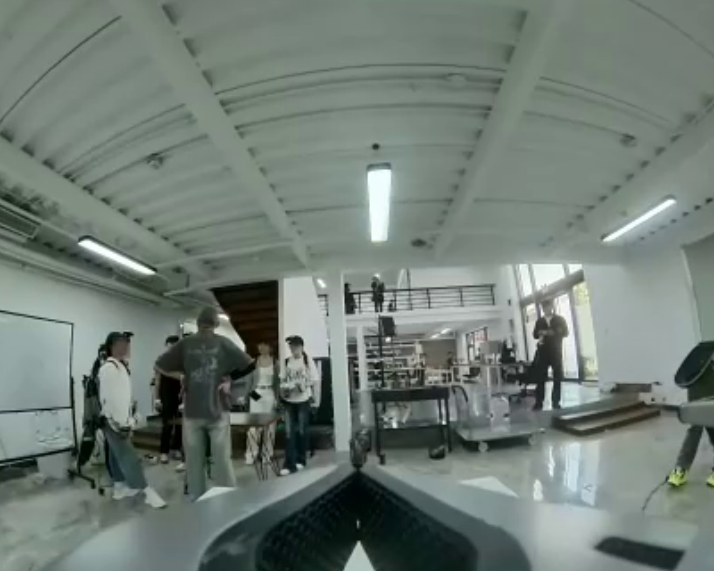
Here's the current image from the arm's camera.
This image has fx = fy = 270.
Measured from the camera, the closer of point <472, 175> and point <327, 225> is point <472, 175>.
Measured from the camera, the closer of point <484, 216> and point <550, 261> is point <484, 216>.
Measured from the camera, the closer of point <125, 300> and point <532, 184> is point <532, 184>.
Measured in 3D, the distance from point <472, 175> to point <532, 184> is 0.84 meters.
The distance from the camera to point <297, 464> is 2.68 meters.
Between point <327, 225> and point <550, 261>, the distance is 3.57 meters.
